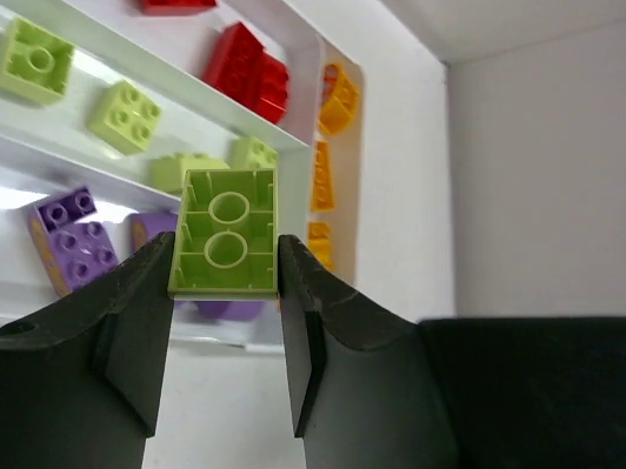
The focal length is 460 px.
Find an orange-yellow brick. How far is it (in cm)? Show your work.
Pixel: (324, 201)
Edge pixels: (323, 141), (323, 210)
Span in pixels = 210 - 141 = 69 px
Physical span ≈ 6.2 cm
Depth = focal length * physical span / span in pixels = 460 * 6.2 / 69 = 41.3 cm
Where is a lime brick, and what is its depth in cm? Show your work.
Pixel: (125, 116)
Edge pixels: (100, 101), (152, 136)
Span in pixels = sqrt((152 - 100)^2 + (136 - 101)^2) = 63 px
Physical span ≈ 3.5 cm
Depth = focal length * physical span / span in pixels = 460 * 3.5 / 63 = 25.6 cm
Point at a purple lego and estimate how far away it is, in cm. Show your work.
Pixel: (75, 250)
Edge pixels: (40, 253), (102, 227)
Span in pixels = sqrt((102 - 40)^2 + (253 - 227)^2) = 67 px
Physical span ≈ 3.3 cm
Depth = focal length * physical span / span in pixels = 460 * 3.3 / 67 = 22.7 cm
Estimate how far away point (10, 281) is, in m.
0.232
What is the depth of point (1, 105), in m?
0.236
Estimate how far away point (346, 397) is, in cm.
5.3
